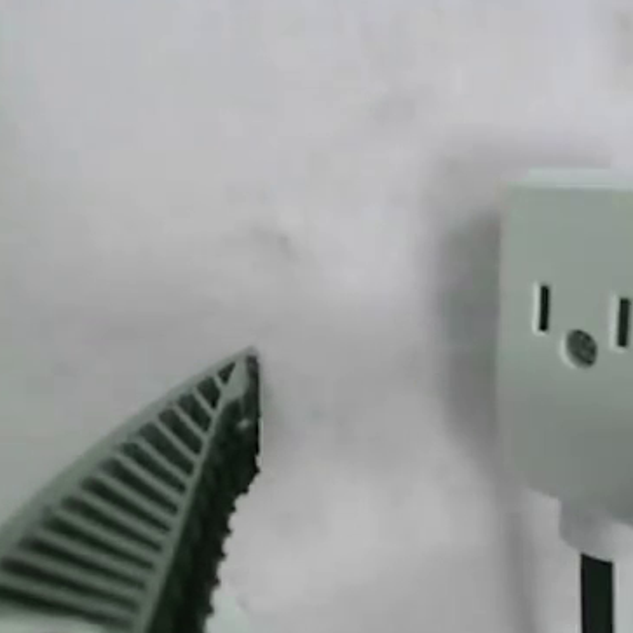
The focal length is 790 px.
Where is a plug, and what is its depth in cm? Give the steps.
Location: (621, 269)
Edge pixels: (615, 550), (627, 177)
Size in the image = sqrt((627 - 615)^2 + (550 - 177)^2) = 373 px
Real size: about 5.4 cm
Depth = focal length * real size / size in the image = 790 * 5.4 / 373 = 11.4 cm
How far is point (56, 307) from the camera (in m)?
0.138
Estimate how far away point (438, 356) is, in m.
0.133
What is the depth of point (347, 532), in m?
0.137
